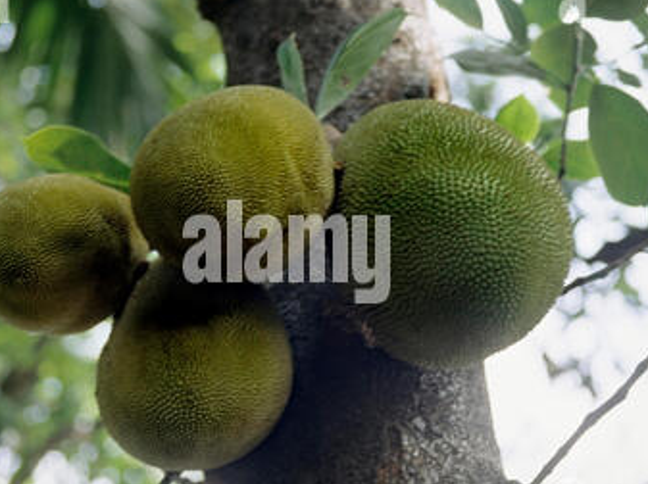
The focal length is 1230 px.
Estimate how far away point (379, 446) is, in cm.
123.7
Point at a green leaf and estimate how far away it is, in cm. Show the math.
Pixel: (625, 145)
Edge pixels: (606, 85), (643, 204)
Apparent size = sqrt((643 - 606)^2 + (204 - 85)^2) = 125 px
True size ≈ 12.8 cm
Depth = focal length * true size / apparent size = 1230 * 12.8 / 125 = 126.0 cm
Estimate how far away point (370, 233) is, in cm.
116.7
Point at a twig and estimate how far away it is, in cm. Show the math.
Pixel: (570, 98)
Edge pixels: (558, 179), (579, 24)
Apparent size = sqrt((579 - 558)^2 + (179 - 24)^2) = 156 px
True size ≈ 16.3 cm
Depth = focal length * true size / apparent size = 1230 * 16.3 / 156 = 128.5 cm
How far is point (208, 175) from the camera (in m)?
1.127
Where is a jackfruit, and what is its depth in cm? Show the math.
Pixel: (454, 231)
Edge pixels: (410, 100), (495, 350)
Apparent size = sqrt((495 - 410)^2 + (350 - 100)^2) = 264 px
True size ≈ 24.6 cm
Depth = focal length * true size / apparent size = 1230 * 24.6 / 264 = 114.6 cm
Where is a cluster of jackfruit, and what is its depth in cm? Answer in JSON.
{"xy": [281, 173], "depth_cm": 115.1}
